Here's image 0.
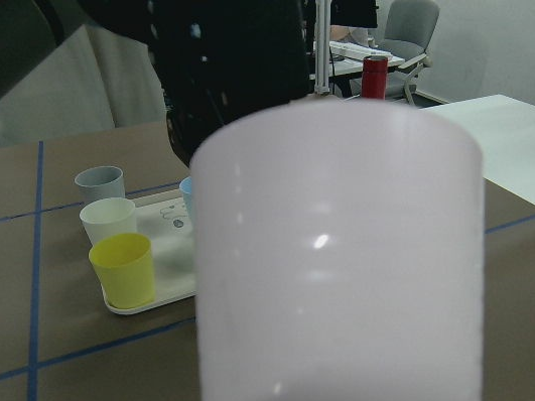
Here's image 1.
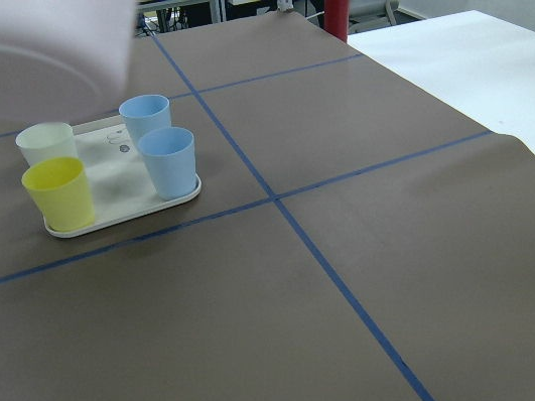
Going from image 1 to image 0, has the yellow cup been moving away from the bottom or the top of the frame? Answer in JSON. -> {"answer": "the top"}
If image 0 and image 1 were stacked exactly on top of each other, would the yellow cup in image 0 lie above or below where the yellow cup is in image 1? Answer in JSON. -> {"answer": "below"}
